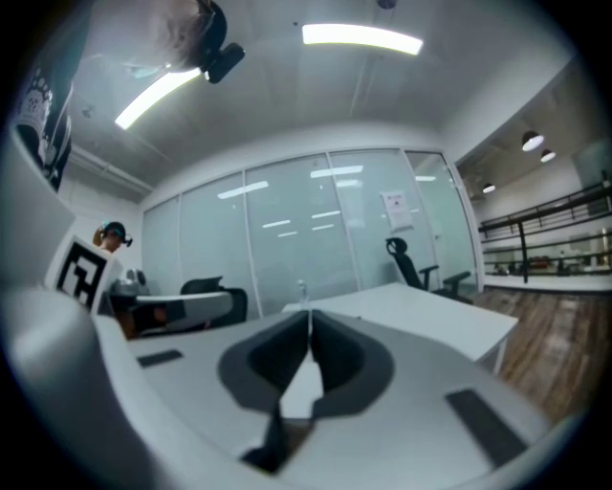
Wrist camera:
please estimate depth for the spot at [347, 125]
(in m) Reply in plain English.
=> Around 1.69 meters.
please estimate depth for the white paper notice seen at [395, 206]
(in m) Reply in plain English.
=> Around 1.49 meters.
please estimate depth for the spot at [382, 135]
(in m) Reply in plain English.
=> Around 1.65 meters.
